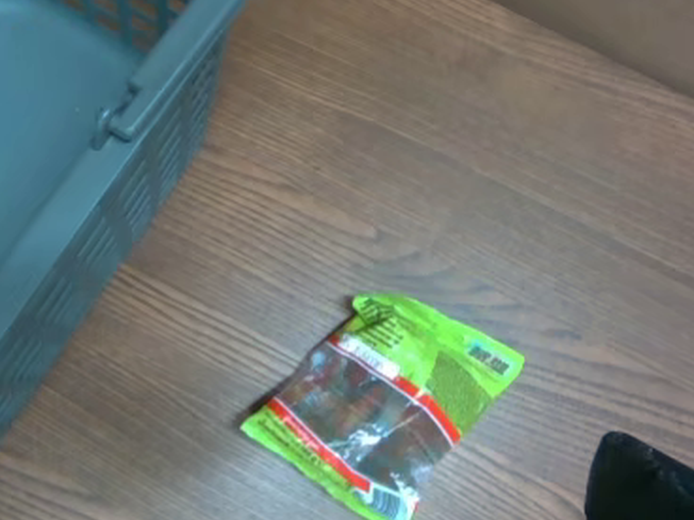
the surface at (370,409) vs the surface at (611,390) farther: The surface at (611,390).
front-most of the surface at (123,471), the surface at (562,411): The surface at (123,471).
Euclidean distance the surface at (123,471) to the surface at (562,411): 34.8 cm.
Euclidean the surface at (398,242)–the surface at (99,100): 27.6 cm.
